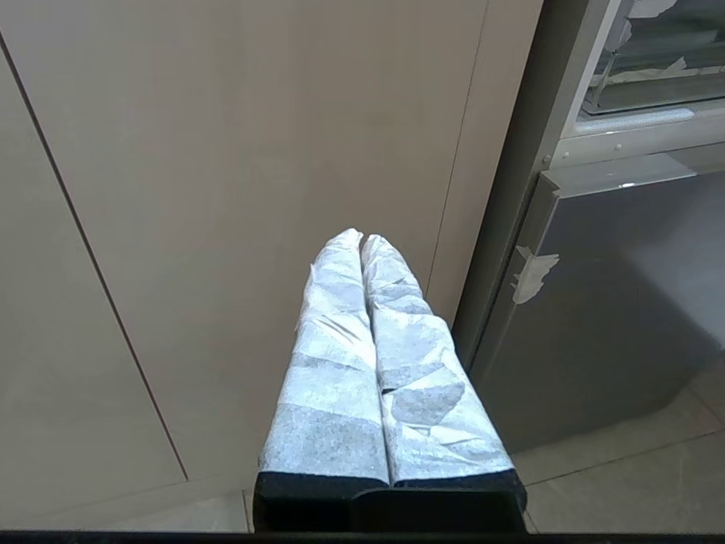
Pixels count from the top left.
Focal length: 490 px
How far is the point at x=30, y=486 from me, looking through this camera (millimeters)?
830
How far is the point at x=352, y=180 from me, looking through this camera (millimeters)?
598
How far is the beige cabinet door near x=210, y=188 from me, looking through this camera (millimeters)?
538
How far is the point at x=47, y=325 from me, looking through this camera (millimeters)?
590
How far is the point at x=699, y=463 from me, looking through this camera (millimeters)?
1243
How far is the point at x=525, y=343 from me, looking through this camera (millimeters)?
835
